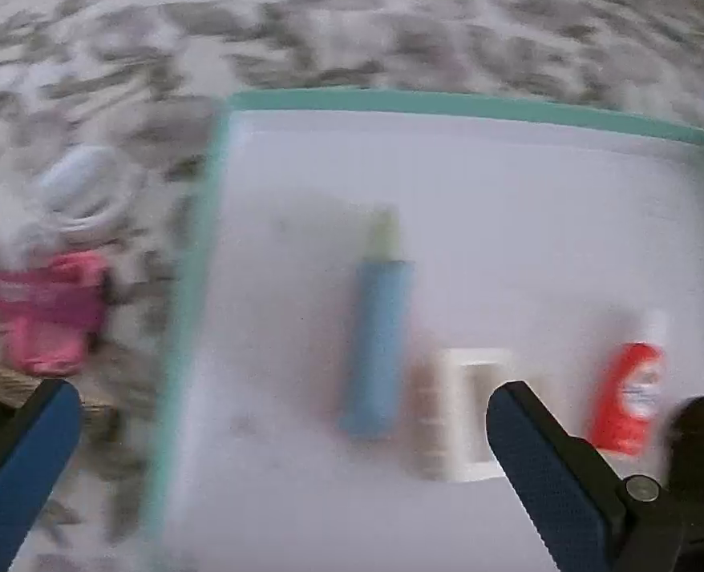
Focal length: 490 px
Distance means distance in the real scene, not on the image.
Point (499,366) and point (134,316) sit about 16.6 cm from each other.
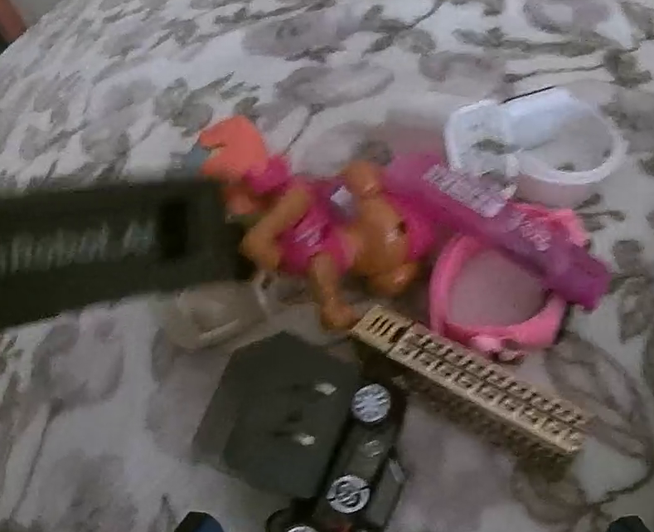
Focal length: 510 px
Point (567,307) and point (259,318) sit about 11.4 cm from each other.
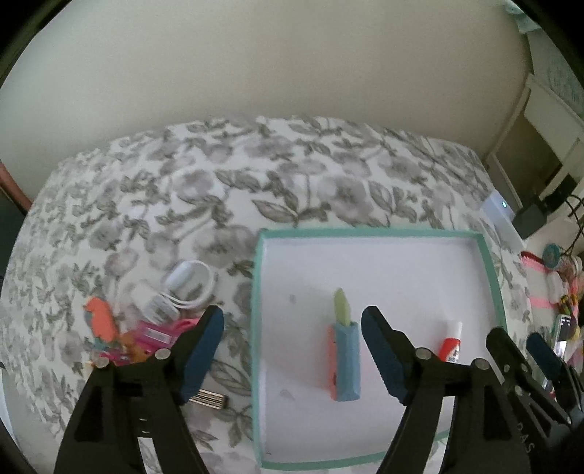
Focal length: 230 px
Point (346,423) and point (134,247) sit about 33.0 cm from each other.
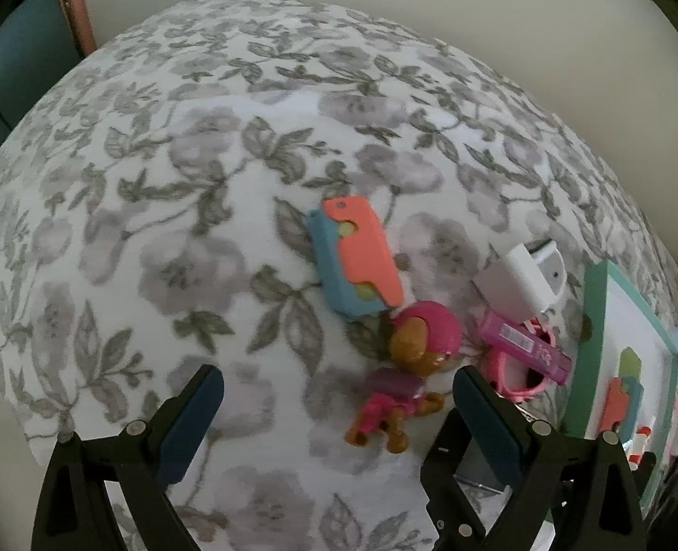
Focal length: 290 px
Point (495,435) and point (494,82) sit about 42.6 cm from each other.
